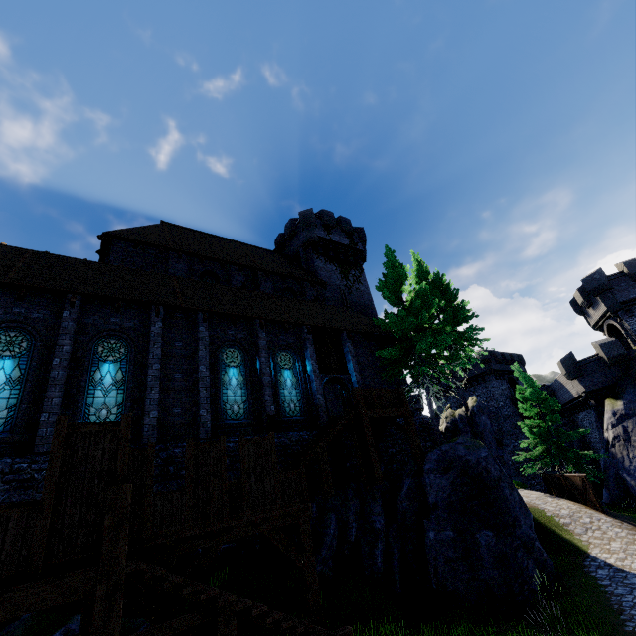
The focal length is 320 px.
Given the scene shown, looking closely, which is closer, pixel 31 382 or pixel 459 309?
pixel 31 382

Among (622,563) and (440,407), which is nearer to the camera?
(622,563)

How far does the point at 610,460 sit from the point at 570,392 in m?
8.94

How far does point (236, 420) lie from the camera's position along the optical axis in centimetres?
1422

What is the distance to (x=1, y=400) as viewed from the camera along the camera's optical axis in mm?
10320

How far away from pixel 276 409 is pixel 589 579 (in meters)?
15.2

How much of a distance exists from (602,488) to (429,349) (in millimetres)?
24781

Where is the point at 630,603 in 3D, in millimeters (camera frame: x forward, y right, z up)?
(11086, 10895, -9960)

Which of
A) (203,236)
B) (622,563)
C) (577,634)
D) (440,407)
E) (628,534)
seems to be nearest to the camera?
(577,634)

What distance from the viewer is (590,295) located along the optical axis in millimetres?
29391

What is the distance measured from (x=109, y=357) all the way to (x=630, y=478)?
32465 mm

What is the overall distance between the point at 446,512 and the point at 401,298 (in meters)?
12.2

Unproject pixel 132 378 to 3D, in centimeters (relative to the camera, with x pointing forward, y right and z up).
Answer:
(1266, -738, -239)

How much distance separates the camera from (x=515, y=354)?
1874 inches

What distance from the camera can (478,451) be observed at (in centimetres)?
1441

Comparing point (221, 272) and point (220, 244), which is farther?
point (220, 244)

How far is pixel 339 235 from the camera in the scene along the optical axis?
30891mm

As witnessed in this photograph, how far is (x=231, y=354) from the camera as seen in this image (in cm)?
1567

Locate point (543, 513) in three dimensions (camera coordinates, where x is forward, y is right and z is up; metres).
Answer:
(19.69, 13.94, -12.09)

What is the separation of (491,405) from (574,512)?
23860 mm

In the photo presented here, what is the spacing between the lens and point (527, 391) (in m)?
27.1

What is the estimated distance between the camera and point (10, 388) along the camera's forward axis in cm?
1059

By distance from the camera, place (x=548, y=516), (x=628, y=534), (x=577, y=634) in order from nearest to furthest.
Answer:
(x=577, y=634) < (x=628, y=534) < (x=548, y=516)
